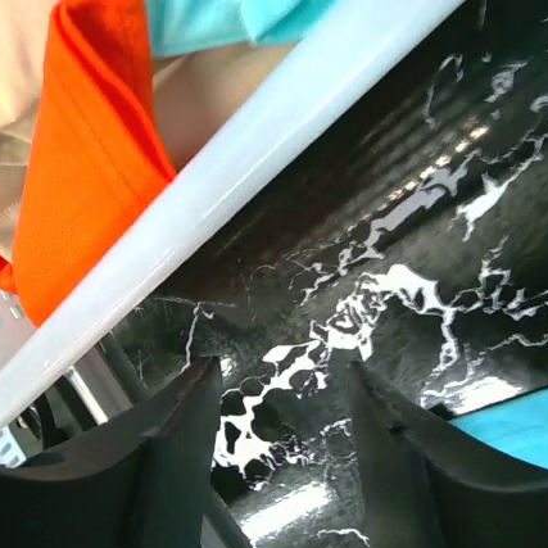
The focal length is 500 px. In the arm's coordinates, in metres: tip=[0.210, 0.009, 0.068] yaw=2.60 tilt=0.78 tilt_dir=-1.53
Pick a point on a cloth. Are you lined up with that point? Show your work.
Cloth: pixel (186, 26)
Spot straight below the gripper: (356, 329)
Offset right in the image ≈ -0.022 m
Offset up in the image ≈ 0.094 m
Image right, in the arm's axes = (cos(yaw), sin(yaw)) = (cos(2.60), sin(2.60)) = (-0.857, 0.516)
Image up, in the arm's axes = (-sin(yaw), cos(yaw)) = (-0.516, -0.857)
Move = offset right * image right + offset up * image up = -0.022 * (-0.857, 0.516) + 0.094 * (-0.516, -0.857) = (-0.030, -0.092) m
New position = tip + move = (0.210, 0.009) + (-0.030, -0.092) = (0.180, -0.083) m
Length of the move = sqrt((-0.030)^2 + (-0.092)^2) = 0.097 m
Lined up (within 0.02 m)? 0.097 >= 0.02, so no
